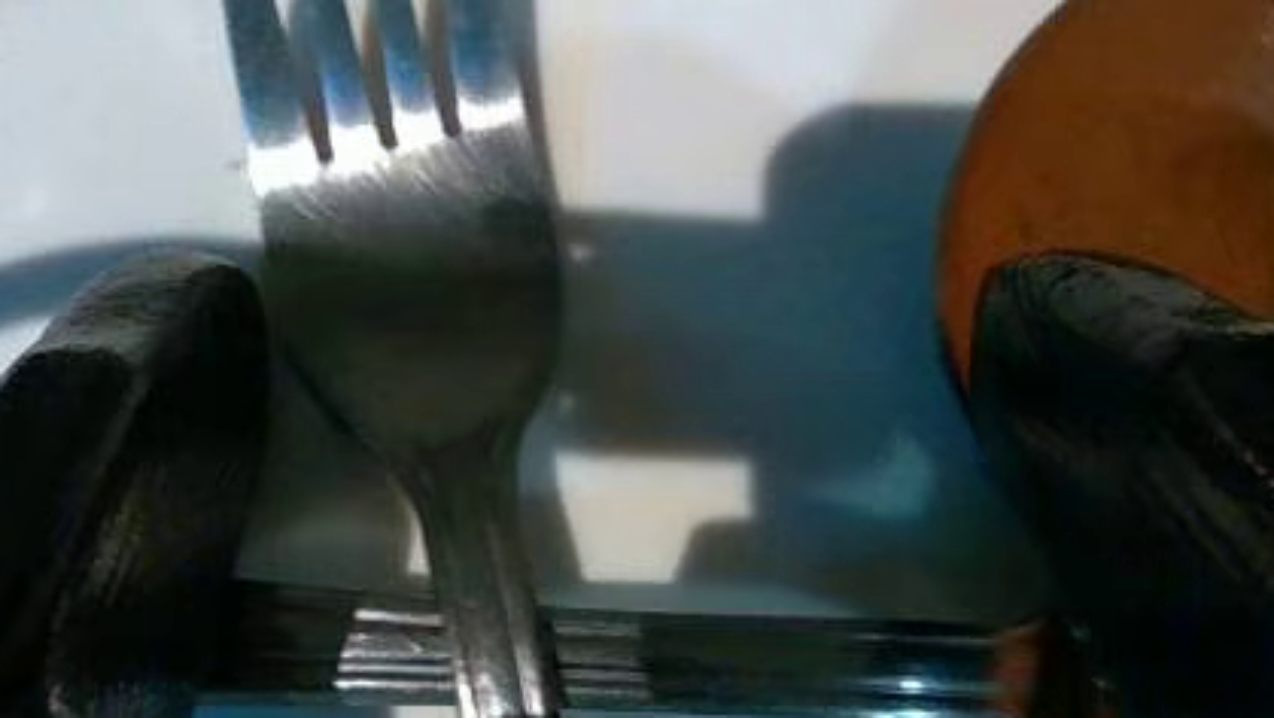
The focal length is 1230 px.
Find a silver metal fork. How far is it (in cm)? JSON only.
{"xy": [372, 141], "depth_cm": 11.3}
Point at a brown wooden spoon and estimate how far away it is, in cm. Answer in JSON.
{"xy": [1163, 141], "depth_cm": 11.7}
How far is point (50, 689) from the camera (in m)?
0.061
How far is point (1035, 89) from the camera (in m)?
0.115
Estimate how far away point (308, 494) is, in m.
0.104
